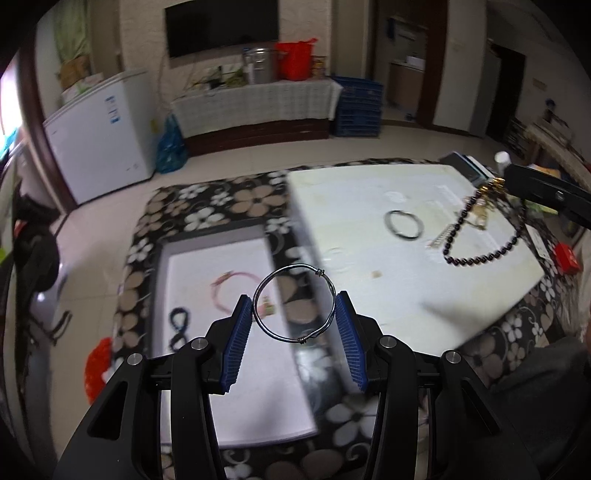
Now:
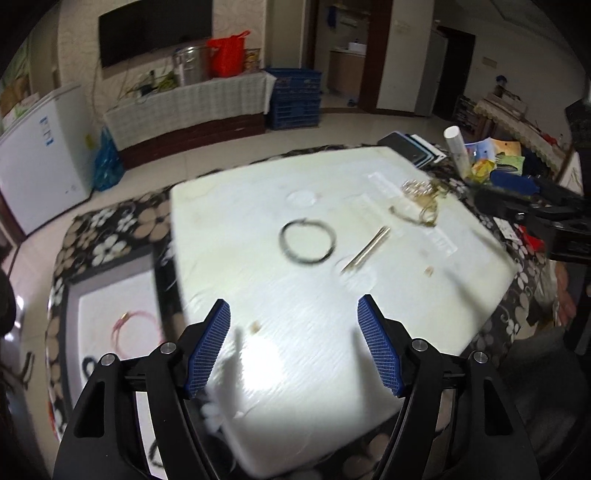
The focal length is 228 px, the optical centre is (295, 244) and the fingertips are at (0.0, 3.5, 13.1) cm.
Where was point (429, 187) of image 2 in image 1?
[482, 201]
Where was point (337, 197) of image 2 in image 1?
[419, 200]
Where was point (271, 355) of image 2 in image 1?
[389, 292]
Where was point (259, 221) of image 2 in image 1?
[366, 207]
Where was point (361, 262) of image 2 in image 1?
[437, 244]
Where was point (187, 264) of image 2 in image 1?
[319, 229]
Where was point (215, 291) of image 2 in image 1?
[344, 249]
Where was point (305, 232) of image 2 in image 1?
[403, 219]
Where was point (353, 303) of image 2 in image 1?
[435, 268]
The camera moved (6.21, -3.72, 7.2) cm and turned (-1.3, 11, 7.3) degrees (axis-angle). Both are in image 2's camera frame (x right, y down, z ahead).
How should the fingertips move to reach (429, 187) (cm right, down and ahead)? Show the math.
Match in image 1: (482, 201)
Lens distortion: too large to triangulate
Estimated depth ≈ 24.4 cm
Right of the camera ≈ 16.8 cm
Down from the camera ≈ -7.2 cm
Offset = (right, down, depth) − fingertips = (16.8, -7.2, 24.4) − (0.0, 3.5, 13.1) = (16.8, -10.7, 11.3) cm
Is that point where the fingertips would close? no
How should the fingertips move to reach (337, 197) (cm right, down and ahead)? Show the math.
Match in image 1: (419, 200)
Lens distortion: too large to triangulate
Estimated depth ≈ 22.9 cm
Right of the camera = (x − centre x) × depth / focal length = (337 − 295) × 22.9 / 228 = 4.2 cm
Down from the camera = (y − centre y) × depth / focal length = (197 − 244) × 22.9 / 228 = -4.7 cm
Offset = (right, down, depth) − fingertips = (4.2, -4.7, 22.9) − (0.0, 3.5, 13.1) = (4.2, -8.2, 9.8) cm
Is that point where the fingertips would close? no
